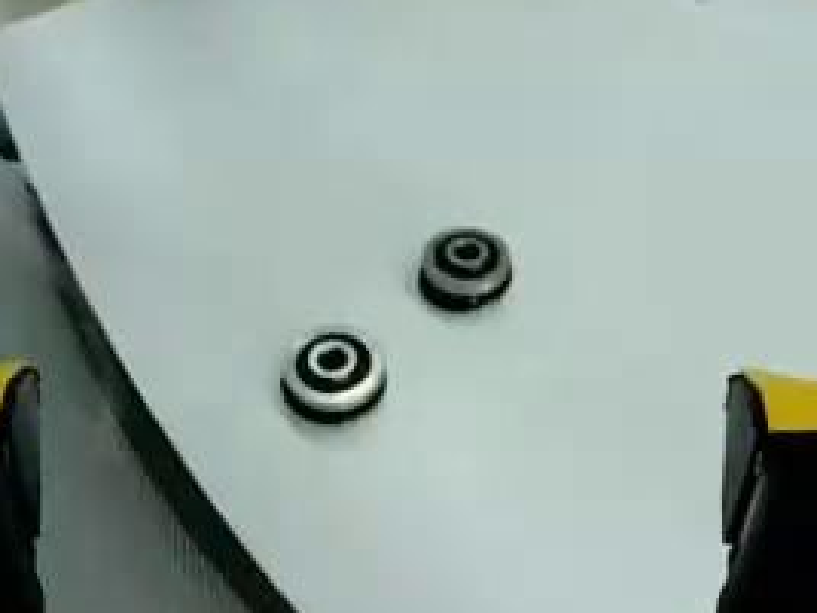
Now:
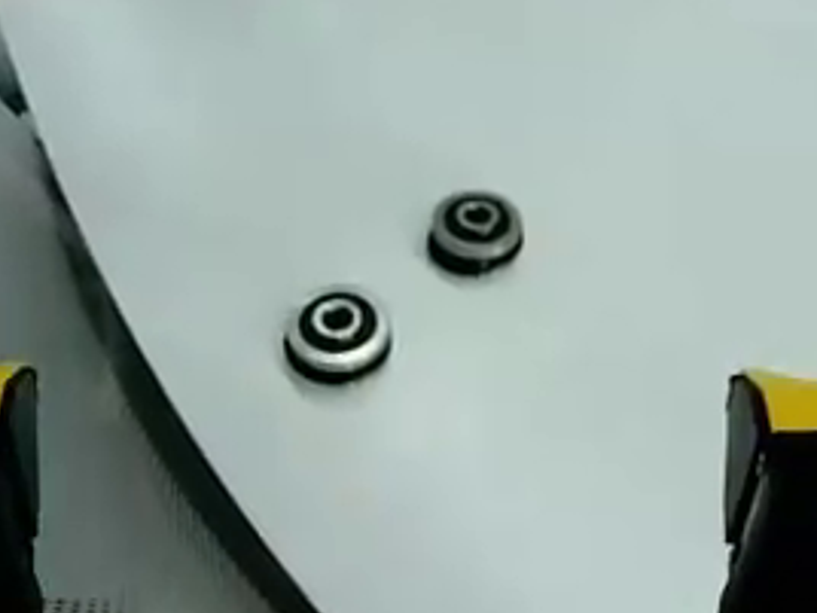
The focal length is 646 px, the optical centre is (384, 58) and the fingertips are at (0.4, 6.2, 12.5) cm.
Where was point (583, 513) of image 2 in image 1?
[579, 541]
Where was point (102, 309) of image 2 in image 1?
[99, 353]
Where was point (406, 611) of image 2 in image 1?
out of view
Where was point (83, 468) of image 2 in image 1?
[84, 502]
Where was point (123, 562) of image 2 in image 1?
[124, 595]
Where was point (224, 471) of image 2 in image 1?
[224, 508]
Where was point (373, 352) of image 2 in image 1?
[368, 391]
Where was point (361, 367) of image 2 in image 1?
[356, 406]
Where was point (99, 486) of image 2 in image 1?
[100, 520]
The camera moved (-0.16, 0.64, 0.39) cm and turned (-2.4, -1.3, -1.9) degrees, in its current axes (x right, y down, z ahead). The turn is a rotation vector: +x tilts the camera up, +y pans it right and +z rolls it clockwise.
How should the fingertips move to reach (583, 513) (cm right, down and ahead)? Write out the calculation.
In image 1: (579, 541)
Lens distortion: too large to triangulate
Estimated depth ≈ 17.9 cm
Right of the camera ≈ 7.0 cm
Down from the camera ≈ 16.1 cm
From the fingertips = (right, down, depth) - fingertips = (7.0, 16.1, 17.9) - (0.4, 6.2, 12.5) = (6.6, 9.9, 5.4) cm
Between the fingers? no
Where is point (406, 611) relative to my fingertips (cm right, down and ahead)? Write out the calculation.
In image 1: out of view, so can't triangulate
Estimated depth ≈ 15.1 cm
Right of the camera ≈ 0.7 cm
Down from the camera ≈ 17.7 cm
From the fingertips = (right, down, depth) - fingertips = (0.7, 17.7, 15.1) - (0.4, 6.2, 12.5) = (0.3, 11.5, 2.6) cm
Between the fingers? no
